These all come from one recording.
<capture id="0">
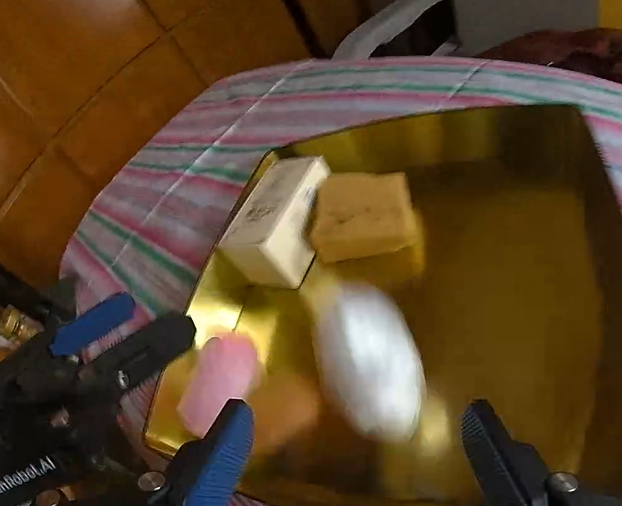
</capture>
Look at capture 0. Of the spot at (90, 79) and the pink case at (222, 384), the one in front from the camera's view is the pink case at (222, 384).
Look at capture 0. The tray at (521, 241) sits 230 mm from the camera.
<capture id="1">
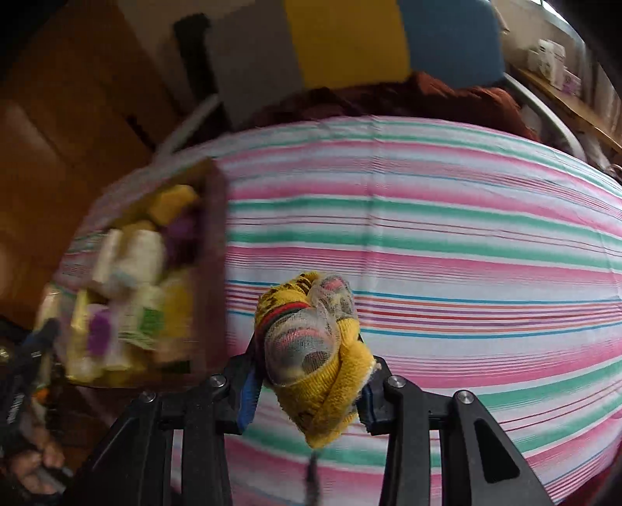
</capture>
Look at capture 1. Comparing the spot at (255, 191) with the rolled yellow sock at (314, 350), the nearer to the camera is the rolled yellow sock at (314, 350).
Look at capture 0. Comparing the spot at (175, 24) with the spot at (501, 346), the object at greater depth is the spot at (175, 24).
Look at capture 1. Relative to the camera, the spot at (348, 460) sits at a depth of 135 mm.
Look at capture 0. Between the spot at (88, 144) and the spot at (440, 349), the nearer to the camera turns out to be the spot at (440, 349).
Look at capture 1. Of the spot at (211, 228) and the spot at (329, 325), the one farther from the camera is the spot at (211, 228).
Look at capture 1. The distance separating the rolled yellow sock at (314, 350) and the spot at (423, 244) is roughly 176 mm.
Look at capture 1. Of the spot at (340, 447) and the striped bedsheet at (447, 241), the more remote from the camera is the striped bedsheet at (447, 241).
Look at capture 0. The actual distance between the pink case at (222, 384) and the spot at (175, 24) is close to 954 mm.
